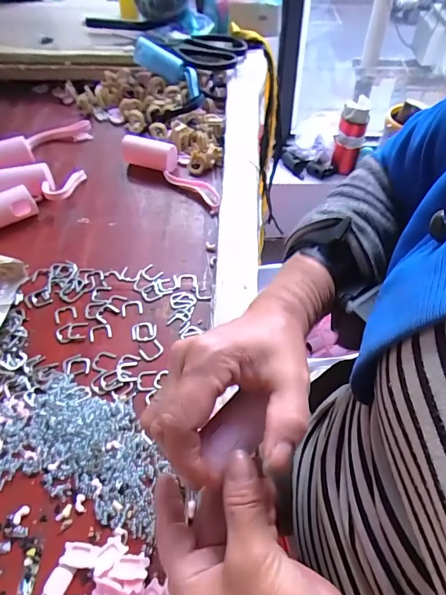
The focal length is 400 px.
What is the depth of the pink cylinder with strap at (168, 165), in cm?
48.4
